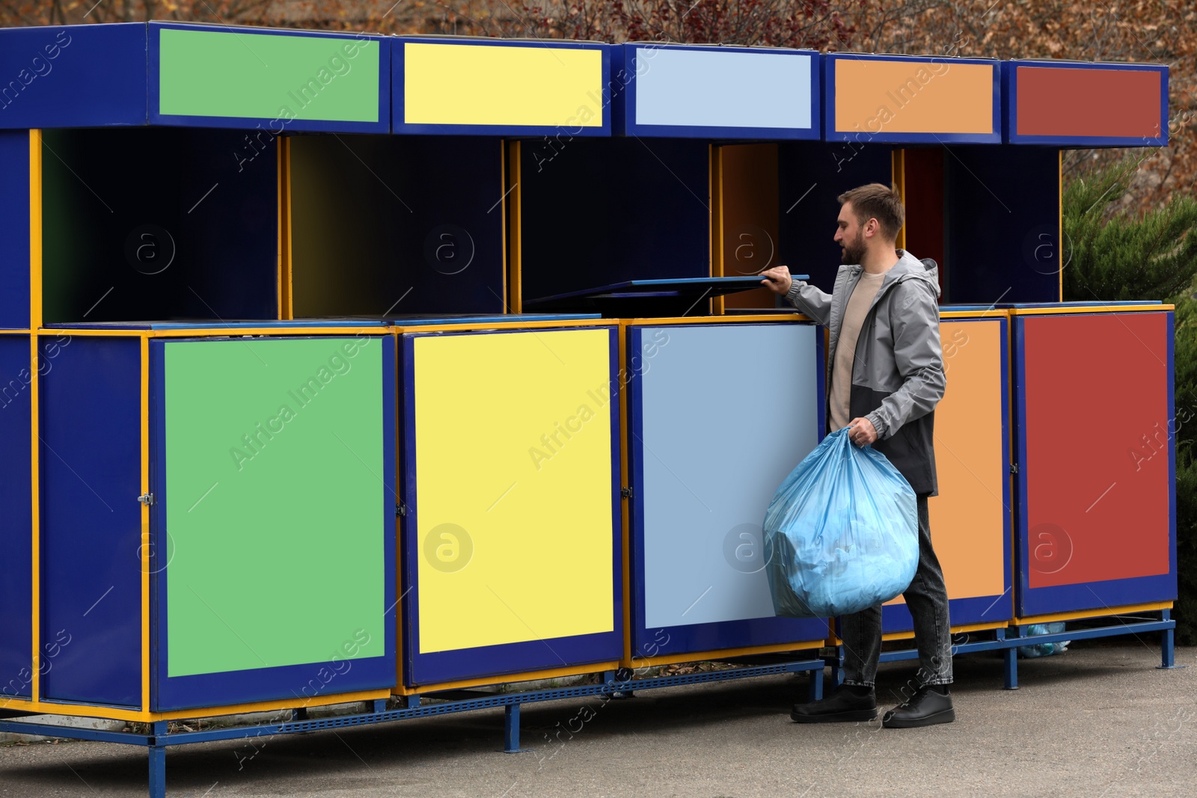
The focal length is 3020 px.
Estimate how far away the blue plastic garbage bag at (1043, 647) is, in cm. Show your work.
Opposite edges: (1017, 650), (1069, 643)
Real size ≈ 24.7 cm
Size in the image = sqrt((1069 - 1017)^2 + (650 - 643)^2) = 52 px
Depth = focal length * real size / size in the image = 3020 * 24.7 / 52 = 1434.5 cm
